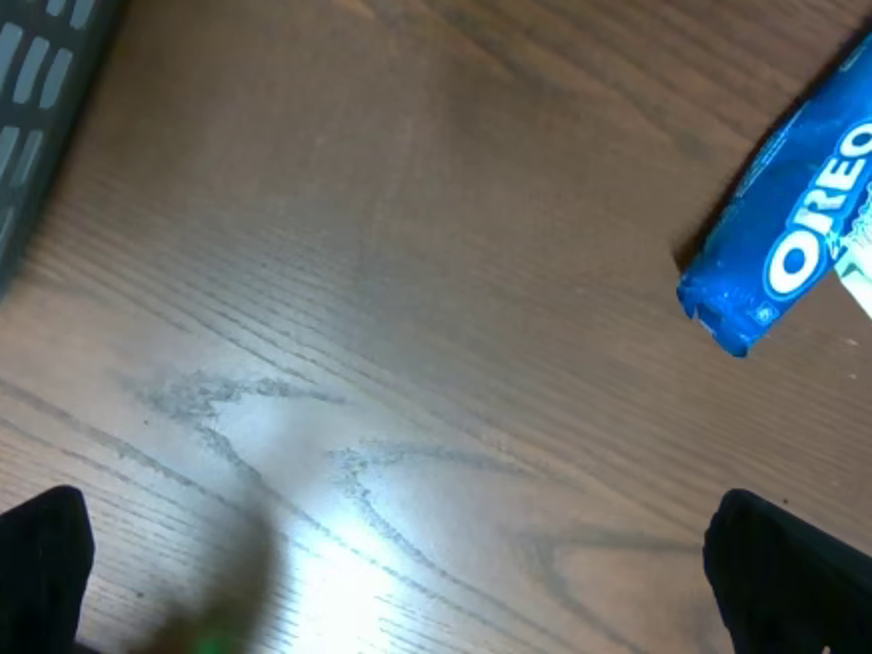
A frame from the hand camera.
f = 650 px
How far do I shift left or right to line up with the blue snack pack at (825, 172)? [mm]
I'd say 198 millimeters to the right.
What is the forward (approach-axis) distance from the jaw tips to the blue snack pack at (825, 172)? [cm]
I'd say 22.0 centimeters.
